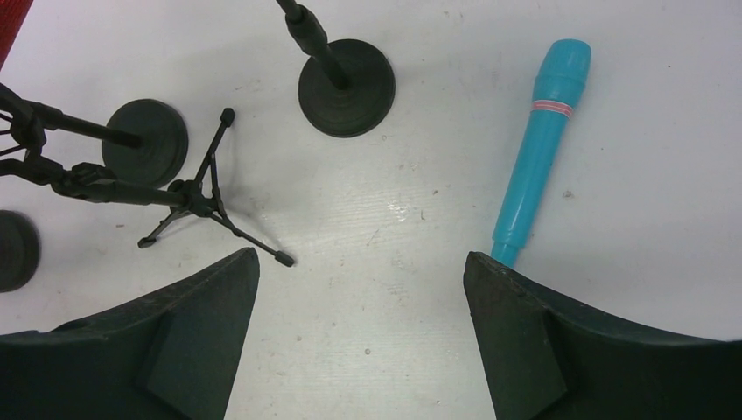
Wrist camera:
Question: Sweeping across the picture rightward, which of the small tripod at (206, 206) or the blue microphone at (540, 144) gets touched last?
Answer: the blue microphone

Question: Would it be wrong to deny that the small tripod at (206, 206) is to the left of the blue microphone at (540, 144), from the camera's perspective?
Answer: yes

